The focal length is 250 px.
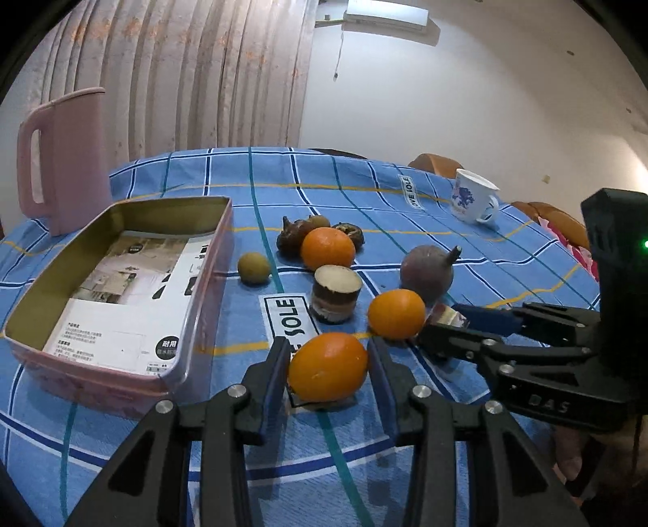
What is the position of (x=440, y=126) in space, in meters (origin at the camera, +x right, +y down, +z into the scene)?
(1.168, -1.566, 2.015)

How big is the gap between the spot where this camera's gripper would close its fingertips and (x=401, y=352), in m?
0.06

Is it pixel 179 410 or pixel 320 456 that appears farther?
pixel 320 456

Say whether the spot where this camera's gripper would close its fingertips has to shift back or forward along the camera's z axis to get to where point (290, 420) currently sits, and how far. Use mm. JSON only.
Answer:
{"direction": "back", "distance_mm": 18}

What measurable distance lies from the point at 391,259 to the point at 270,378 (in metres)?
0.20

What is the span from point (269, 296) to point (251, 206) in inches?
7.38

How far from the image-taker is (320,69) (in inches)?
75.07

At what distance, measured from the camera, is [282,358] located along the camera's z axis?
10.4 centimetres

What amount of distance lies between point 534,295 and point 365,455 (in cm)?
30.0

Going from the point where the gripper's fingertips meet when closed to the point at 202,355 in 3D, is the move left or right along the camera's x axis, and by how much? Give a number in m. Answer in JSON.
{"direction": "left", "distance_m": 0.063}

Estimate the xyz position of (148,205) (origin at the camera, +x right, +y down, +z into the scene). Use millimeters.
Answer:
(-189, -78, 207)

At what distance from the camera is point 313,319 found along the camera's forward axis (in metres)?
0.17

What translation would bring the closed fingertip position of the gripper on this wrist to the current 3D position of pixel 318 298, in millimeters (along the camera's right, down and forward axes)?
(-5, -22, 38)

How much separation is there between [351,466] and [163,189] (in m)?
0.45

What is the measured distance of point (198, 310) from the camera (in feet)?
0.38

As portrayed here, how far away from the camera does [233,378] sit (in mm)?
127

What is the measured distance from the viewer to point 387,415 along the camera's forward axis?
7.6cm

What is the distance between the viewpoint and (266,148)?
0.42 m

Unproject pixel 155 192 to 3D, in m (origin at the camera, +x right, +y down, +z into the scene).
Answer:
(-0.292, -0.149, 0.334)

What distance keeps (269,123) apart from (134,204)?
2041mm

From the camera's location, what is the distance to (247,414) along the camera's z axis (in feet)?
0.23

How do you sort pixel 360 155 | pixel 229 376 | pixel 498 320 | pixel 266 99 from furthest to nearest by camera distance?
pixel 360 155 > pixel 266 99 > pixel 498 320 > pixel 229 376

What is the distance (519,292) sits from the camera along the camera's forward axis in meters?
0.24

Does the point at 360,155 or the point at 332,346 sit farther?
the point at 360,155

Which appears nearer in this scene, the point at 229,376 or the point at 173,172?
the point at 229,376

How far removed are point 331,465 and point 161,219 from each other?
0.877 feet

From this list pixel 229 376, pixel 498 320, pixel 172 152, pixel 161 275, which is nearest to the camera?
pixel 229 376
